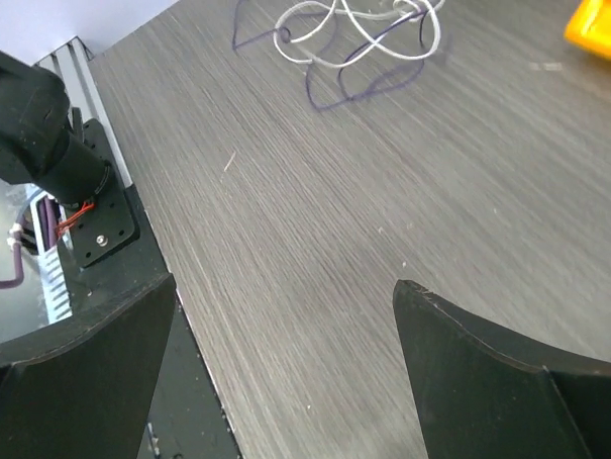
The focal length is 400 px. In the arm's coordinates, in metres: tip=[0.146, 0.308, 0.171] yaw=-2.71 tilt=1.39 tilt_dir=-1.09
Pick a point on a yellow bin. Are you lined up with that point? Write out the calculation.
Yellow bin: at (587, 30)
Going straight down, the gripper lands at: (343, 371)
Error right in the image: about 0.206 m
Error up in the image: about 0.227 m
Image right, in the arm's axes = (cos(yaw), sin(yaw)) = (cos(-2.71), sin(-2.71)) = (-0.908, -0.418)
Image up, in the arm's axes = (-sin(yaw), cos(yaw)) = (0.418, -0.908)
Move = error right * image right + error up * image up = 0.206 * (-0.908, -0.418) + 0.227 * (0.418, -0.908) = (-0.092, -0.292) m
Goal = tip + move = (0.146, 0.308) + (-0.092, -0.292) = (0.054, 0.016) m
Length of the move = sqrt((-0.092)^2 + (-0.292)^2) = 0.306 m
Lined up (within 0.02 m)? 0.306 >= 0.02, so no
